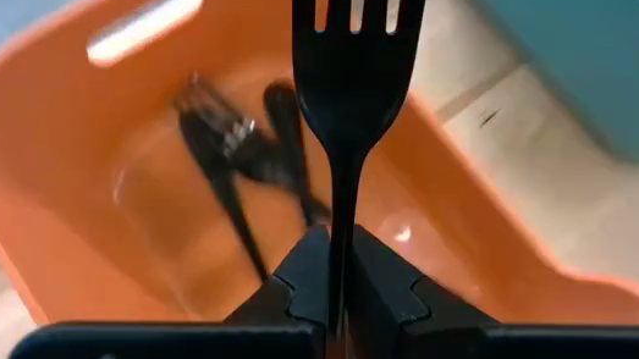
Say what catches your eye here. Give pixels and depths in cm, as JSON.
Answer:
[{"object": "black fork", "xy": [356, 62], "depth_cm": 8.2}]

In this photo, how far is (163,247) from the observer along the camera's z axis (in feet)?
0.562

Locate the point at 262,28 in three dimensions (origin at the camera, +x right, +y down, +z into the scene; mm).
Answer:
(-26, -68, 178)

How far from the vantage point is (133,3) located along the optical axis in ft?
0.425

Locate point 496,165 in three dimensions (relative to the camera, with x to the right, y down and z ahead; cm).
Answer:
(9.0, -0.7, 20.5)

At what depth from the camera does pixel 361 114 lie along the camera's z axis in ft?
0.273

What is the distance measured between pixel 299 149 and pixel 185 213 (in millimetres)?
60

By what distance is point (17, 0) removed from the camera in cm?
19.4

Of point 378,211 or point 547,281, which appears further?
point 378,211

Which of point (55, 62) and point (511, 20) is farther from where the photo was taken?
point (511, 20)

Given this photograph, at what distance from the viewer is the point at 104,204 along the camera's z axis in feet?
0.545

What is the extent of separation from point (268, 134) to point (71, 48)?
87 millimetres

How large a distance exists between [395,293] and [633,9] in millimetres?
155

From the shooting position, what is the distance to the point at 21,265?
10.4 cm

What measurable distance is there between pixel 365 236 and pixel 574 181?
167 mm

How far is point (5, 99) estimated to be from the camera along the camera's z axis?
12.1cm

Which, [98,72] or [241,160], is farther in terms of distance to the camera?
[241,160]

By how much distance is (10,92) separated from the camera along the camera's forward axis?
0.122 m
